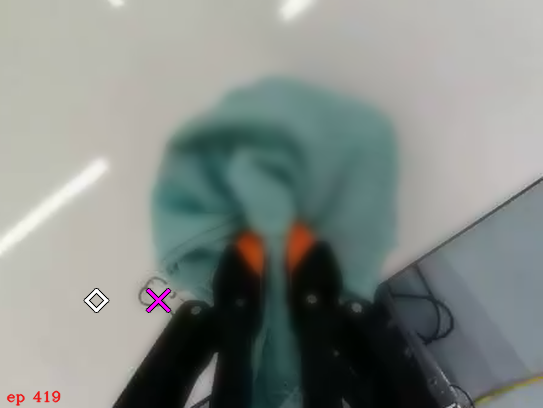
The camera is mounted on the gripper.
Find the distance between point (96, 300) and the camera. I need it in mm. 240mm.
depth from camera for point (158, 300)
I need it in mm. 233mm.
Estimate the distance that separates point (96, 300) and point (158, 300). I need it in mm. 54mm.
